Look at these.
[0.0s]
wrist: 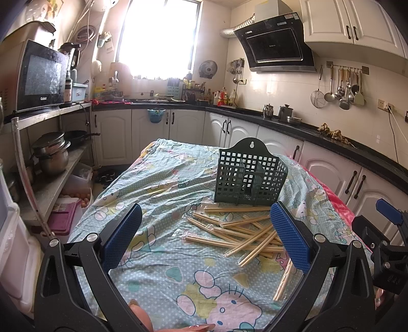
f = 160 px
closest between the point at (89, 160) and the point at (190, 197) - The point at (190, 197).
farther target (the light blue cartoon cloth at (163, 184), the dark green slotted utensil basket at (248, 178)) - The light blue cartoon cloth.
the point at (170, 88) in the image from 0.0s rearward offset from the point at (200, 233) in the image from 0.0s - 65.7 inches.
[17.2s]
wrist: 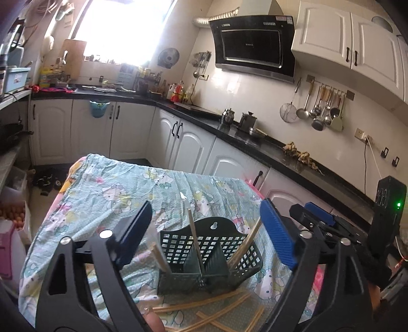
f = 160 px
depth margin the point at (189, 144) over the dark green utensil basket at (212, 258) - 35.0 inches.
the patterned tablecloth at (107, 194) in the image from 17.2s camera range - 15.6 inches.
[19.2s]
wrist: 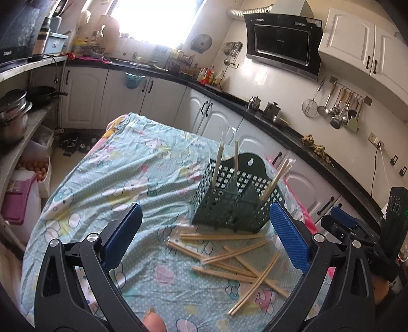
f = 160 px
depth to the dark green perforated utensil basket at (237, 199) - 11.0 inches.
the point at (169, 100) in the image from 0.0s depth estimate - 73.5 inches.
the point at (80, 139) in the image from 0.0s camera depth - 39.6 inches.
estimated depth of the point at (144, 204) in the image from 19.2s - 11.8 inches.
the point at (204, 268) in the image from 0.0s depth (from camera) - 8.4 inches.
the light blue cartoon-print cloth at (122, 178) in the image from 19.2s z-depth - 12.9 inches.
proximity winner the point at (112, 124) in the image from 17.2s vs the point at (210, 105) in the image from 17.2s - The point at (112, 124) in the image from 17.2s.
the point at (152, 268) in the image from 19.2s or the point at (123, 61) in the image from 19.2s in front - The point at (152, 268) in the image from 19.2s.
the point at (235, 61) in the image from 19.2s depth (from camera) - 66.5 inches.
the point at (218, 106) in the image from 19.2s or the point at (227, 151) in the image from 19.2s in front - The point at (227, 151) in the image from 19.2s.
